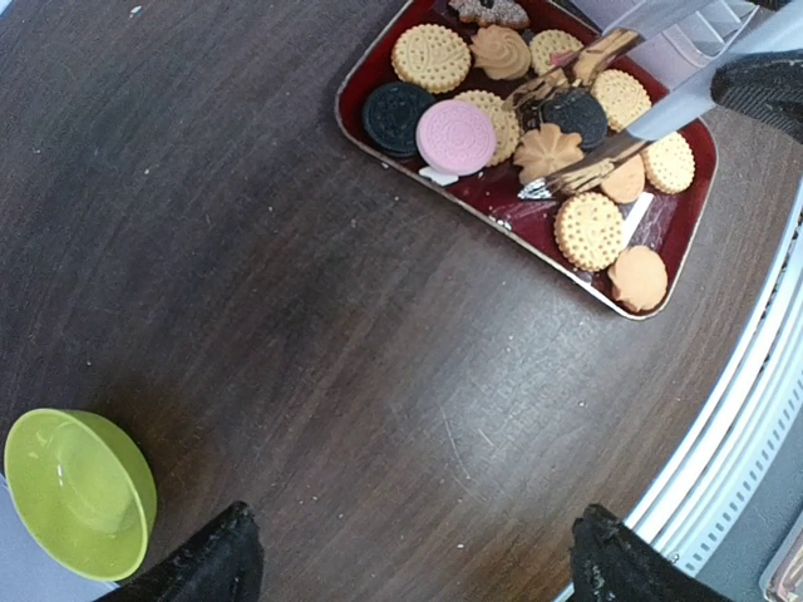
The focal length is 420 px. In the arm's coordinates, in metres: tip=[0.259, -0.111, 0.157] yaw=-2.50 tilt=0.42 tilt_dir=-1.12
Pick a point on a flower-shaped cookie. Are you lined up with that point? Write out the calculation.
Flower-shaped cookie: pixel (547, 149)
Going straight down, the gripper lands at: (395, 402)
Offset right in the picture ≈ 0.084 m
Offset up in the picture ≈ 0.144 m
Picture right, in the arm's axes = (cos(yaw), sin(yaw)) = (cos(-2.50), sin(-2.50)) = (-0.801, -0.598)
Picture up, in the arm's axes = (-sin(yaw), cos(yaw)) = (0.598, -0.801)
Move = offset right × picture right + offset up × picture up = 0.084 × (-0.801, -0.598) + 0.144 × (0.598, -0.801) = (0.019, -0.166) m
Target = tip + move = (0.259, -0.111) + (0.019, -0.166) = (0.278, -0.277) m
Length of the move = √(0.019² + (-0.166)²) = 0.167 m
Lined up (within 0.02 m)? 0.167 ≥ 0.02, so no
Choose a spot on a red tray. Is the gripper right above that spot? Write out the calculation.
Red tray: pixel (486, 195)
Going straight down, the gripper lands at: (395, 402)
Offset right in the picture ≈ 0.054 m
Offset up in the picture ≈ 0.122 m
Picture right, in the arm's axes = (cos(yaw), sin(yaw)) = (cos(-2.50), sin(-2.50)) = (-0.801, -0.598)
Picture up, in the arm's axes = (-sin(yaw), cos(yaw)) = (0.598, -0.801)
Move = offset right × picture right + offset up × picture up = 0.054 × (-0.801, -0.598) + 0.122 × (0.598, -0.801) = (0.030, -0.130) m
Target = tip + move = (0.259, -0.111) + (0.030, -0.130) = (0.289, -0.241) m
Length of the move = √(0.030² + (-0.130)²) = 0.133 m
Lined up (within 0.02 m)? 0.133 ≥ 0.02, so no
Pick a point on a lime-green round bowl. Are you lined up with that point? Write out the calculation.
Lime-green round bowl: pixel (79, 477)
Going straight down, the gripper lands at: (395, 402)
Offset right in the picture ≈ -0.217 m
Offset up in the picture ≈ -0.058 m
Picture right, in the arm's axes = (cos(yaw), sin(yaw)) = (cos(-2.50), sin(-2.50)) = (-0.801, -0.598)
Picture up, in the arm's axes = (-sin(yaw), cos(yaw)) = (0.598, -0.801)
Move = offset right × picture right + offset up × picture up = -0.217 × (-0.801, -0.598) + (-0.058) × (0.598, -0.801) = (0.139, 0.176) m
Target = tip + move = (0.259, -0.111) + (0.139, 0.176) = (0.398, 0.065) m
Length of the move = √(0.139² + 0.176²) = 0.224 m
Lined up (within 0.02 m)? 0.224 ≥ 0.02, so no
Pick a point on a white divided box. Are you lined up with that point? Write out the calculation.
White divided box: pixel (693, 43)
Going straight down, the gripper lands at: (395, 402)
Offset right in the picture ≈ 0.187 m
Offset up in the picture ≈ 0.227 m
Picture right, in the arm's axes = (cos(yaw), sin(yaw)) = (cos(-2.50), sin(-2.50)) = (-0.801, -0.598)
Picture up, in the arm's axes = (-sin(yaw), cos(yaw)) = (0.598, -0.801)
Move = offset right × picture right + offset up × picture up = 0.187 × (-0.801, -0.598) + 0.227 × (0.598, -0.801) = (-0.014, -0.294) m
Target = tip + move = (0.259, -0.111) + (-0.014, -0.294) = (0.245, -0.405) m
Length of the move = √((-0.014)² + (-0.294)²) = 0.294 m
Lined up (within 0.02 m)? 0.294 ≥ 0.02, so no
